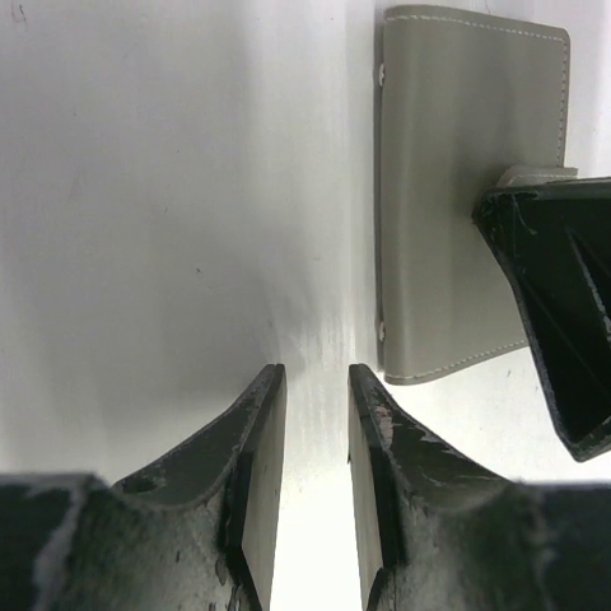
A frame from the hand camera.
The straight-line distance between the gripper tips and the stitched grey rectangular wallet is 4.0in.
